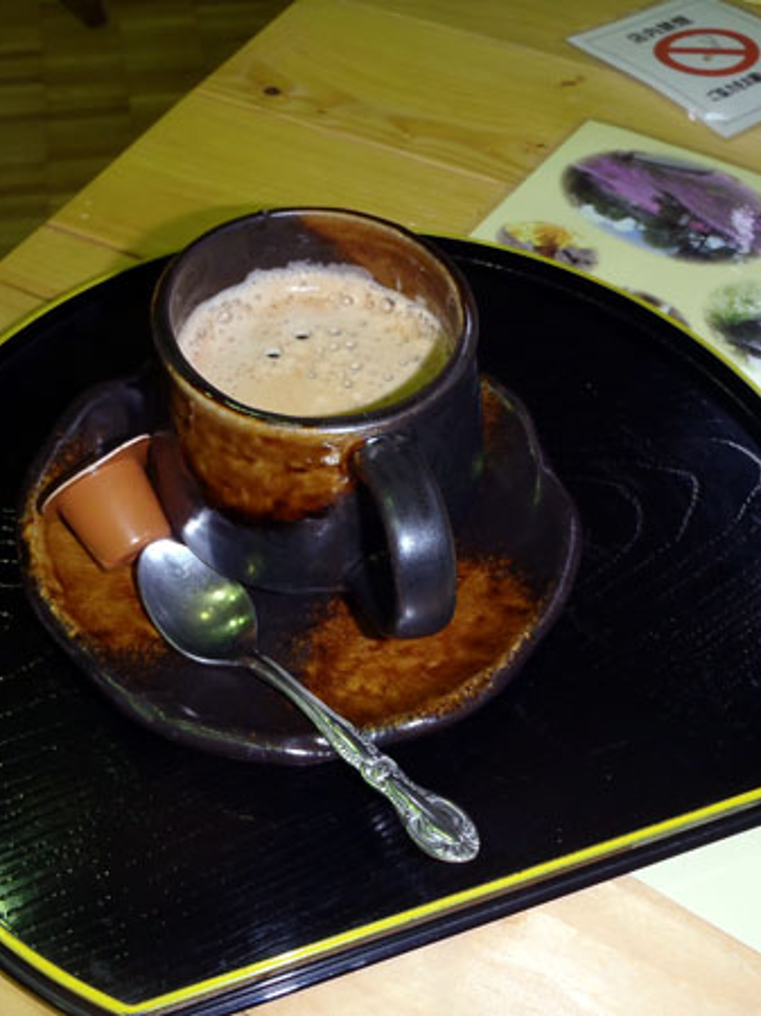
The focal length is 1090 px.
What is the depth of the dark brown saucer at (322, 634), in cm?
31.7
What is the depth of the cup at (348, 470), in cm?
29.2
